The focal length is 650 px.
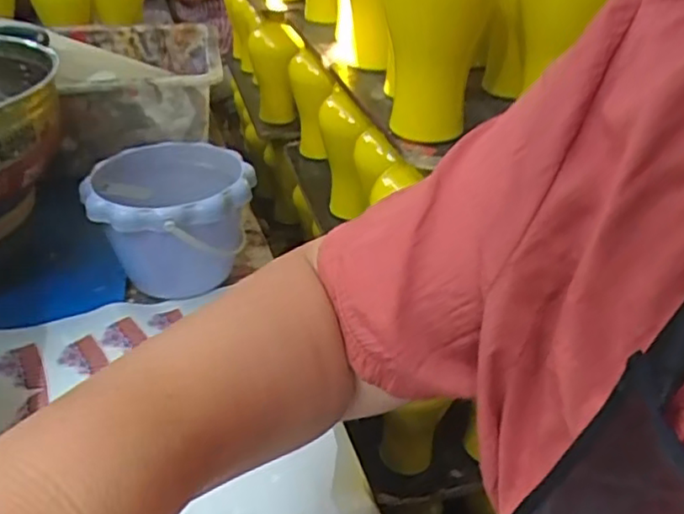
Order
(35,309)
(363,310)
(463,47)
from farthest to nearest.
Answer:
1. (35,309)
2. (463,47)
3. (363,310)

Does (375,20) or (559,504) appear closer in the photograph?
(559,504)

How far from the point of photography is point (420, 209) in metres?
0.29

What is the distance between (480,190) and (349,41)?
68.7 cm

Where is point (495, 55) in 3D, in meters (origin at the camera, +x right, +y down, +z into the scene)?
(0.162, -0.213, 0.689)

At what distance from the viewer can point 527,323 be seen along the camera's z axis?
10.79 inches

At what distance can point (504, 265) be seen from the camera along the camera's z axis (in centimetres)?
26.1

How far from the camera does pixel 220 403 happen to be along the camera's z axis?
0.791 ft

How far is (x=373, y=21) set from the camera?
2.721 ft

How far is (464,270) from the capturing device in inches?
11.04

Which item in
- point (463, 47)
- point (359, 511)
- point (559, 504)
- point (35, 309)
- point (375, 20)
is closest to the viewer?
point (559, 504)

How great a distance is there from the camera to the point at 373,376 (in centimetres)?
32.5

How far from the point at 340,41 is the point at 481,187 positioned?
678mm

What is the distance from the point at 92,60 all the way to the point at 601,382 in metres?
0.90

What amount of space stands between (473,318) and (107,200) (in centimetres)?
40.8

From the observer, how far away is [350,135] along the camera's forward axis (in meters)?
0.88

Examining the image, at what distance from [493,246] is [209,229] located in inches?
14.99

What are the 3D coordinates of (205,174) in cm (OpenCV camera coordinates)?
(-14.8, -9.0, 70.9)

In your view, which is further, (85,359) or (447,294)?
(85,359)

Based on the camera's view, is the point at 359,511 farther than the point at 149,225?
No

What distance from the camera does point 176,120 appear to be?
91.1 centimetres

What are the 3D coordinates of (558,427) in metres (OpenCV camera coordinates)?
(0.094, 0.074, 0.284)

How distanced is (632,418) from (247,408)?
0.14 meters
